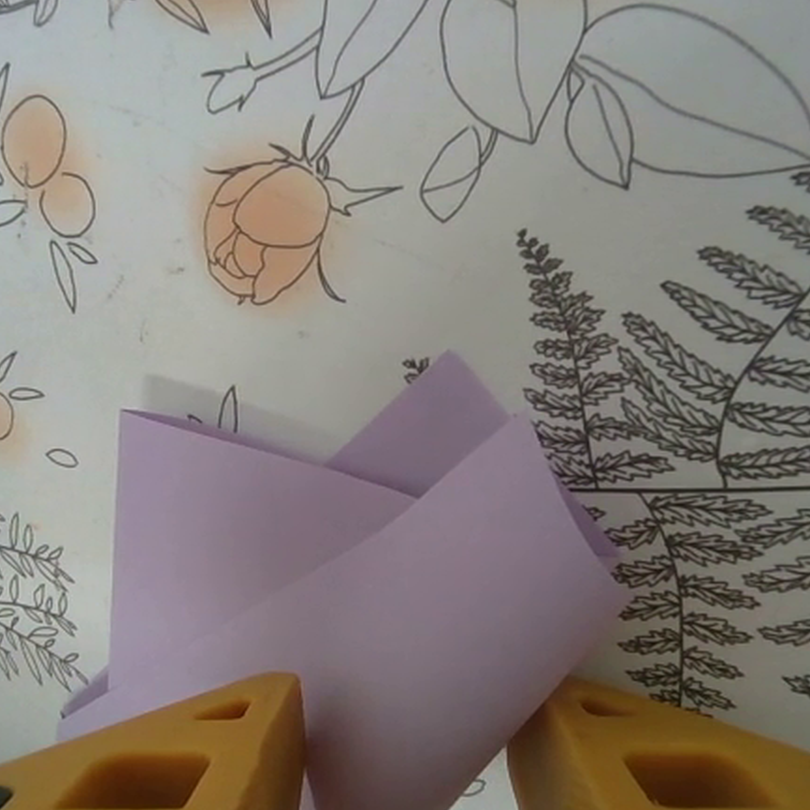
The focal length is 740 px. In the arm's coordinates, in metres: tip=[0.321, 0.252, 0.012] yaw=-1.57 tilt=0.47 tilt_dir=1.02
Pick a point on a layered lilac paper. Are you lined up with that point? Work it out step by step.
Layered lilac paper: pixel (419, 573)
Where the gripper would land: (415, 709)
Error right in the picture: about 0.003 m
Error up in the picture: about 0.021 m
Picture right, in the arm's axes = (cos(yaw), sin(yaw)) = (cos(-1.57), sin(-1.57)) = (0.001, -1.000)
Picture up, in the arm's axes = (-sin(yaw), cos(yaw)) = (1.000, 0.001)
Move = error right * picture right + error up * picture up = 0.003 * (0.001, -1.000) + 0.021 * (1.000, 0.001) = (0.021, -0.003) m
Target = tip + move = (0.321, 0.252) + (0.021, -0.003) = (0.342, 0.249) m
Distance to move = sqrt(0.021^2 + (-0.003)^2) = 0.021 m
Lined up (within 0.02 m)? 0.021 >= 0.02, so no
